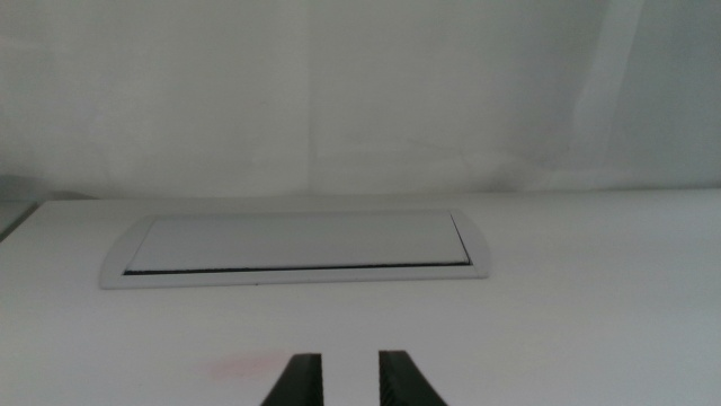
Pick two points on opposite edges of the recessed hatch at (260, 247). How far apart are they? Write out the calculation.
Real span: about 33.6 cm
Endpoints: (109, 252), (478, 241)
Span in the image = sqrt((478 - 109)^2 + (252 - 241)^2) = 369 px
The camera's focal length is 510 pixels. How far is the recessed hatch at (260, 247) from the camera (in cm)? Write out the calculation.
Distance = focal length * real span / span in the image = 510 * 33.6 / 369 = 46.4 cm
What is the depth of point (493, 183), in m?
0.572
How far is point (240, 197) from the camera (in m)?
0.562
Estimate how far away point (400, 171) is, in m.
0.559
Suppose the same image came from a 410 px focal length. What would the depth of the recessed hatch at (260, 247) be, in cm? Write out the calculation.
Distance = focal length * real span / span in the image = 410 * 33.6 / 369 = 37.3 cm
